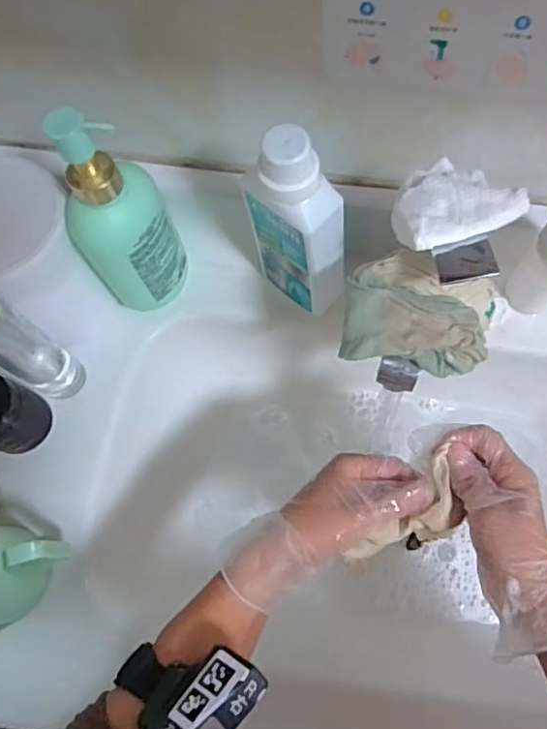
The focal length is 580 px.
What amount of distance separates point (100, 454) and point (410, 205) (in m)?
0.352

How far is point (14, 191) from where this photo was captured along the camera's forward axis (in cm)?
47.1

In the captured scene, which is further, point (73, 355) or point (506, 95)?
point (73, 355)

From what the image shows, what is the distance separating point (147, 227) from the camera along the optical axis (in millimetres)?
469

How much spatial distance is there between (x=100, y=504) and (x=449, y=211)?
0.389m

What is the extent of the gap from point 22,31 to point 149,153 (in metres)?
0.132

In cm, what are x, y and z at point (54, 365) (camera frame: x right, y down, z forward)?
(-19.5, 0.0, 54.8)

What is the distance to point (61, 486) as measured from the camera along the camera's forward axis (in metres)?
0.543

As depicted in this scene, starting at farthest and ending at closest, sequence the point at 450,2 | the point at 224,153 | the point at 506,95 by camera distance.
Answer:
1. the point at 224,153
2. the point at 506,95
3. the point at 450,2

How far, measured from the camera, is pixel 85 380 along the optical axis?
0.563 m

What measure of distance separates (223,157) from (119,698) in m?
0.438

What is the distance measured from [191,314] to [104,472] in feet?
0.554

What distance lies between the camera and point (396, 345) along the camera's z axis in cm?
39.8

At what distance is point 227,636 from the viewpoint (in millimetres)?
350

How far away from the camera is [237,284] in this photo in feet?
1.950

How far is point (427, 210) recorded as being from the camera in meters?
0.388

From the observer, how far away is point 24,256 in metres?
0.458

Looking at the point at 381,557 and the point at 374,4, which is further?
the point at 381,557

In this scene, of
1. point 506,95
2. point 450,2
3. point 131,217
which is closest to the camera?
point 450,2

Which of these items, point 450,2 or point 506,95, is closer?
point 450,2

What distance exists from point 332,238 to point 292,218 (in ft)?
0.157

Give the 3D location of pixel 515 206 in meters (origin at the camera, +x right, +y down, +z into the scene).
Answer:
(0.167, -0.109, 0.382)

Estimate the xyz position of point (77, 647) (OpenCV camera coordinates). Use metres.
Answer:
(-0.186, 0.272, 0.589)
